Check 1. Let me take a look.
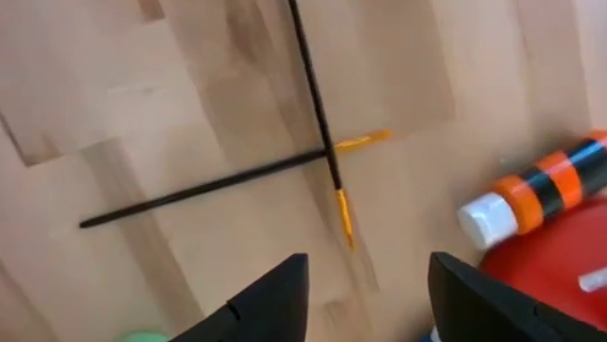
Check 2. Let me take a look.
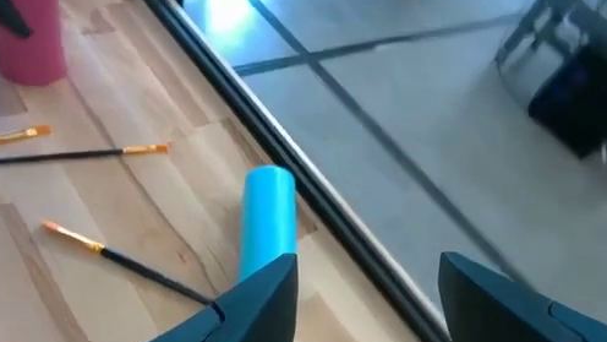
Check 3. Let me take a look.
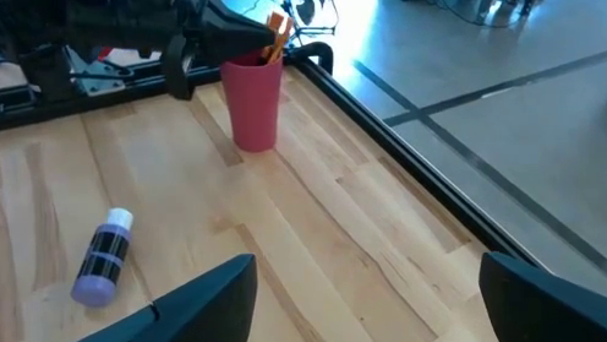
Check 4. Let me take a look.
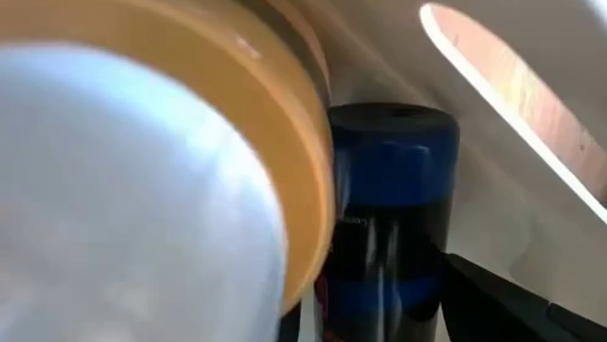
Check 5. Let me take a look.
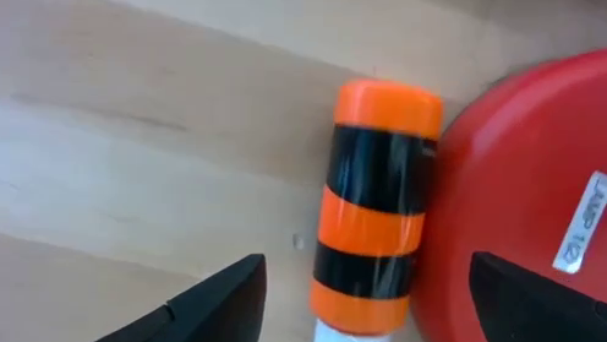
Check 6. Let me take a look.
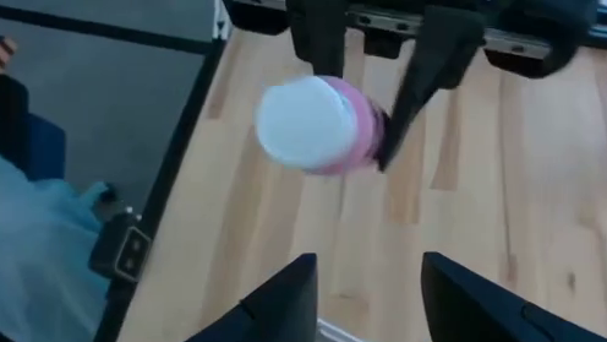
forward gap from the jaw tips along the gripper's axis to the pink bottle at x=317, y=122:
0.8 inches
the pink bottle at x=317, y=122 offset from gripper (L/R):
Left 0.7 inches
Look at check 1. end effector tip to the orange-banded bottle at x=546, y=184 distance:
6.1 inches
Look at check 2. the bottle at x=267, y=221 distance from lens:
13.6 inches
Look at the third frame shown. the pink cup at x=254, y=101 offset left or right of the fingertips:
Left 4.6 inches
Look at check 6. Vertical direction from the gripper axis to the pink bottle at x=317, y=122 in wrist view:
Up
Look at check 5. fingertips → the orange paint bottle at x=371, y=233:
0.6 inches
